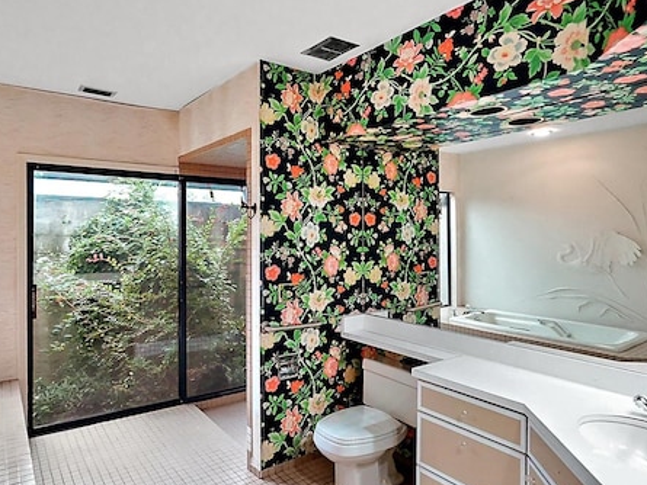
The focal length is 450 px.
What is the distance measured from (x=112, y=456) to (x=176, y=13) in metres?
2.72

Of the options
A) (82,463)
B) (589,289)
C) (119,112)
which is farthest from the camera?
(119,112)

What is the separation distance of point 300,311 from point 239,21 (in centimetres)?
170

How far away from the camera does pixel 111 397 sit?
11.3 ft

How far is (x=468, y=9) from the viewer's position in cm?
214

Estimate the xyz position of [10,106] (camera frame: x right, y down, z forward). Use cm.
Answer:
(-220, -96, 293)

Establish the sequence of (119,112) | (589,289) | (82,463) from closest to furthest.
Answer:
(589,289) → (82,463) → (119,112)

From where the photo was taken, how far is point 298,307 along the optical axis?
9.41 feet

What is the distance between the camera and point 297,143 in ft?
9.33

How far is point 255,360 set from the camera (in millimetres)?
2751

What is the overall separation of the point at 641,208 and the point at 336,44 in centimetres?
165

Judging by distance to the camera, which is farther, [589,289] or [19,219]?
[19,219]

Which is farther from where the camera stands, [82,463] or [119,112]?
[119,112]

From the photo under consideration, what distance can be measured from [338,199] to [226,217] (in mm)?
1371

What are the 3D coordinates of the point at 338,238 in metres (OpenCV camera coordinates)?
(0.09, -0.02, 3.04)

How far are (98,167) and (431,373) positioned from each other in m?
2.78

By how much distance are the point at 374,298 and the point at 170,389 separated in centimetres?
196

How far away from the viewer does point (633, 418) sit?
68.8 inches

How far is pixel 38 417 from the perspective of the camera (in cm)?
310

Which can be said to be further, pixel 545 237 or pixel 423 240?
pixel 423 240

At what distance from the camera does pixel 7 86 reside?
2900 mm

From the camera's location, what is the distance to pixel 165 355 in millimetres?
3710

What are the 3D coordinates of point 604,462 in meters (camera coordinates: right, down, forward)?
(0.81, 0.64, 1.42)
